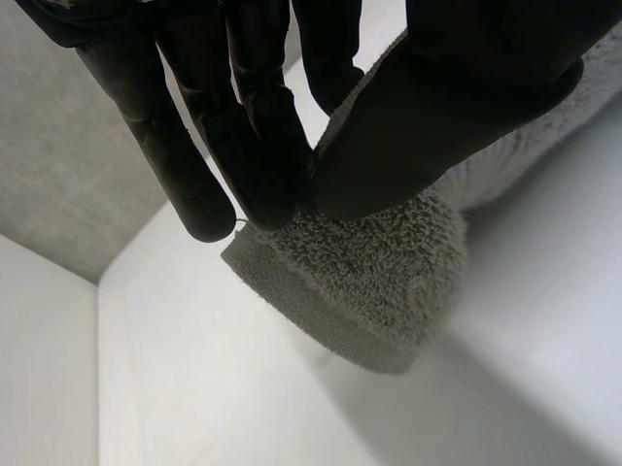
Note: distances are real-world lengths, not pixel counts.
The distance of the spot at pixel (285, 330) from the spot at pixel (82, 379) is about 33 cm.
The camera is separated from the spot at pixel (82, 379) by 49 cm.
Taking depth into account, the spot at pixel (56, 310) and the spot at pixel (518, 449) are 62 cm apart.
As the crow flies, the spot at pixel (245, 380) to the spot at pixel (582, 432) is 24 cm.
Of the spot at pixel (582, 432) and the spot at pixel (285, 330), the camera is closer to the spot at pixel (582, 432).
